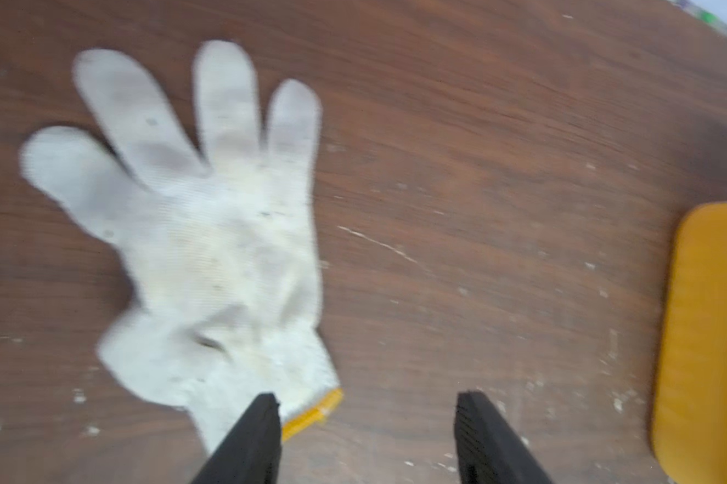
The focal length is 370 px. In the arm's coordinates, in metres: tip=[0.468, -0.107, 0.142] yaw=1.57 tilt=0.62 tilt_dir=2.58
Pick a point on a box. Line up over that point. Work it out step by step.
Box: pixel (706, 334)
Going straight down, the gripper lands at: (289, 311)
Gap right in the image ≈ 0.313 m
Gap up in the image ≈ -0.037 m
Image right, in the arm's axes = (cos(yaw), sin(yaw)) = (cos(1.57), sin(1.57)) = (0.001, 1.000)
Image up, in the arm's axes = (-sin(yaw), cos(yaw)) = (-1.000, 0.001)
Move = gap right × image right + gap up × image up = 0.313 × (0.001, 1.000) + (-0.037) × (-1.000, 0.001) = (0.037, 0.313) m
New position = tip + move = (0.468, -0.107) + (0.037, 0.313) = (0.505, 0.206) m
Distance to move = √(0.037² + 0.313²) = 0.315 m
Lined up to begin with (within 0.02 m)? 0.315 ≥ 0.02, so no
